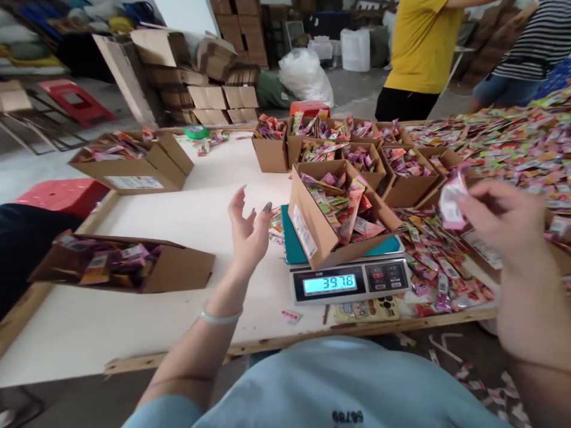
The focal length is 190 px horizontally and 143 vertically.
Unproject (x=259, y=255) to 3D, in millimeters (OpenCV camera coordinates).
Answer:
(-35, 76, 272)

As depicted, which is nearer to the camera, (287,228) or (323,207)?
(323,207)

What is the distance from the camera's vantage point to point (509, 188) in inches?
6.03

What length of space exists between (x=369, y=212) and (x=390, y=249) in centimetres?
17.7

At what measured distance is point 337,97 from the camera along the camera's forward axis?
268.6 cm

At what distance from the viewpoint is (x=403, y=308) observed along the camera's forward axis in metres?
0.409

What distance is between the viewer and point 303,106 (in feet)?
5.288

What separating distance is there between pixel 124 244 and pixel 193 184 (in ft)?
1.345

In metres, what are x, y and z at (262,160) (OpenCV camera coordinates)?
(-0.082, -0.262, 0.715)

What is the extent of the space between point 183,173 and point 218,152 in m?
0.238

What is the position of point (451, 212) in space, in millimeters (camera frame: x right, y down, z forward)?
(186, -2, 188)

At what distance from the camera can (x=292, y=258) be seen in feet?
1.339

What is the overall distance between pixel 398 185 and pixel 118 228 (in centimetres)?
85.8

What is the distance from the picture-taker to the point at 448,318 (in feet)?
1.201

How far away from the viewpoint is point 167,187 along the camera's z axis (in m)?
0.730

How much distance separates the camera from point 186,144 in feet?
3.211

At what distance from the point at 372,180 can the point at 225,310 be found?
51.6 centimetres

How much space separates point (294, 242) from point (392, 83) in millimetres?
1132

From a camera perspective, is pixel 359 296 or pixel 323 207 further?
pixel 359 296

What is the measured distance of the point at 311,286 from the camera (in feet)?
1.348
